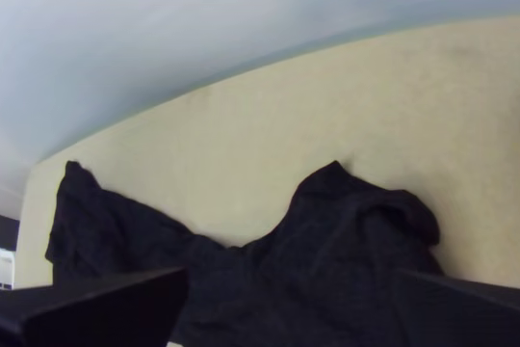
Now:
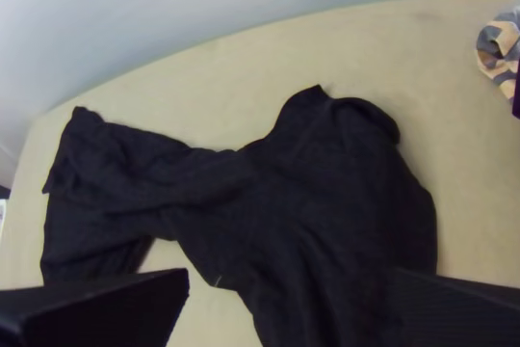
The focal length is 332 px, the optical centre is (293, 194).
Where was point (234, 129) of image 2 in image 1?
[239, 212]
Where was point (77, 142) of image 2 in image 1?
[72, 207]
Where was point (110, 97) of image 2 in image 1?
[102, 153]
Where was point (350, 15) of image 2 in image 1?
[367, 53]
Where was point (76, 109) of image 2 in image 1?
[69, 164]
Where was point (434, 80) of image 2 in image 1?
[480, 148]
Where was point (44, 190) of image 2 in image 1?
[47, 256]
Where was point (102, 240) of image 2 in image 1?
hidden
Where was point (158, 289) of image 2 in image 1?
on the gripper
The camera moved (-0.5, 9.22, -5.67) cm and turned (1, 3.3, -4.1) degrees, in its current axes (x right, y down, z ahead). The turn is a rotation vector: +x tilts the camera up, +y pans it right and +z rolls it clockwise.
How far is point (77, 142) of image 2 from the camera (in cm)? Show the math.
Same point in image 1: (72, 207)
Lens distortion: too large to triangulate
Depth by eye ~ 47.7 cm
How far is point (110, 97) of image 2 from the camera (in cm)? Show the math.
Same point in image 1: (102, 153)
Lens distortion: too large to triangulate
Depth by eye ~ 50.7 cm
